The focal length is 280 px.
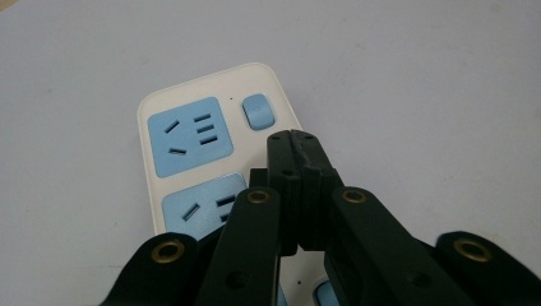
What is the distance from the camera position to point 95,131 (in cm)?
16.4

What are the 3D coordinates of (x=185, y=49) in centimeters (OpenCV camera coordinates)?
(-5.9, -7.2, 19.0)

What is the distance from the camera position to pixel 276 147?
0.311 ft

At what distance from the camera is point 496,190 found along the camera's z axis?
135mm

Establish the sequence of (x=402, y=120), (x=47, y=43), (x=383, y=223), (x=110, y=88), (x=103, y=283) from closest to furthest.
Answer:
1. (x=383, y=223)
2. (x=103, y=283)
3. (x=402, y=120)
4. (x=110, y=88)
5. (x=47, y=43)

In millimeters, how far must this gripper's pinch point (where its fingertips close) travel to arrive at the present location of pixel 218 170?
31

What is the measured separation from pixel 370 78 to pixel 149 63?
14.5 centimetres

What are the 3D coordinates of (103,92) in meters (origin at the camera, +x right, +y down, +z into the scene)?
(-0.107, -0.039, 0.177)

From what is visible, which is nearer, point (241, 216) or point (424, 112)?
point (241, 216)

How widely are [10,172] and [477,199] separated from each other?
24.7 centimetres

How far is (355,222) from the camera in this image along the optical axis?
6.5 cm

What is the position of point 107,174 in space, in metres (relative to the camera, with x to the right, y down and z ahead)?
(-0.089, 0.011, 0.151)

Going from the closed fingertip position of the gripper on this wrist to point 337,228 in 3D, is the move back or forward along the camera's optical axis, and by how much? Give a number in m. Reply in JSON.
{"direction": "back", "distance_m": 0.043}

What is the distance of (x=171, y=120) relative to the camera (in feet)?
0.423

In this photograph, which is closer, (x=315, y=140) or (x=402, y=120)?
(x=315, y=140)

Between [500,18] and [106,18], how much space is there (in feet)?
0.923

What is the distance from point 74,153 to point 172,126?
0.075 meters

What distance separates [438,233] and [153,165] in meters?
0.132

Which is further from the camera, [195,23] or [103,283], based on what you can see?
[195,23]

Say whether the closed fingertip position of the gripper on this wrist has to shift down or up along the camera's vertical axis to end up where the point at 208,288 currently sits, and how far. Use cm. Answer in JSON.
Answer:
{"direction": "down", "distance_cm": 1.6}

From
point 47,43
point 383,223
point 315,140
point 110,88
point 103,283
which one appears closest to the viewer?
point 383,223

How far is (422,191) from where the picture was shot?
0.137 m

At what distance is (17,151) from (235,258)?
0.585 ft

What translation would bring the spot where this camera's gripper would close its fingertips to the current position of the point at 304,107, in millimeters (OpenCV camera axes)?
(10, -34, 50)

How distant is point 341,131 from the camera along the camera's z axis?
154mm

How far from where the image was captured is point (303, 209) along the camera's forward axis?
0.264 ft

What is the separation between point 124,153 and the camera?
156mm
